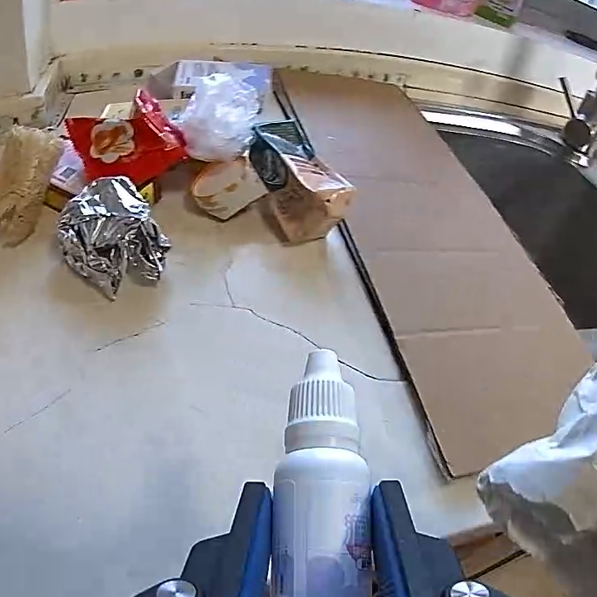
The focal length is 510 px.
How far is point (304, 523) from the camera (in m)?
0.111
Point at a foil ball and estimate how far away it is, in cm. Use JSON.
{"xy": [109, 228], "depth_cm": 29.6}
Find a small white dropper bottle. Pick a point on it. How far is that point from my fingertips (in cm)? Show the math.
Where the fingertips would meet: pixel (311, 503), depth ≈ 13.1 cm
Small white dropper bottle: pixel (319, 514), depth ≈ 11.1 cm
Forward = object depth − fingertip depth = 11.1 − 13.1 = -2.0 cm
Right of the fingertips ≈ 0.2 cm
Down from the fingertips ≈ -0.3 cm
Total distance = √(forward² + right² + down²) = √((-2.0)² + 0.2² + (-0.3)²) = 2.0 cm
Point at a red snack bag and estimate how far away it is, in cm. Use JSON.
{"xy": [120, 141], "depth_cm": 32.8}
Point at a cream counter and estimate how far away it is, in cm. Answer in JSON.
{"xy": [51, 406], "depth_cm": 26.1}
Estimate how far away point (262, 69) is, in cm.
40.0
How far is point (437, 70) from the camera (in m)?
0.598
